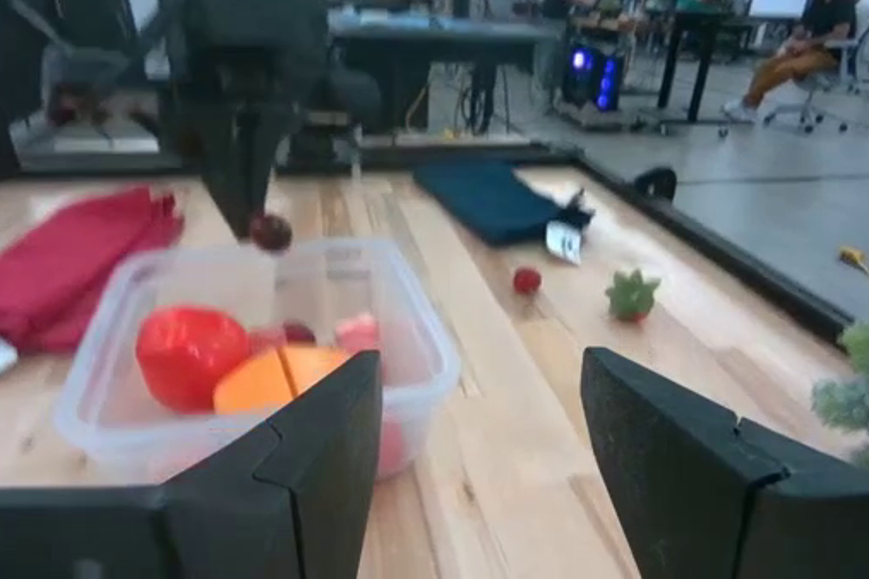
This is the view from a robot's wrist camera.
From fingertips to the small red ball near <525, 280>, what's the distance?
35.5 centimeters.
Exercise: find the lateral displacement from the fingertips to the red tomato near <194, 341>.
Estimate: 13.5 centimeters to the left.
How far should I advance the hand so its fingertips are level with the red tomato near <194, 341>?
About 16.5 centimeters along the axis.
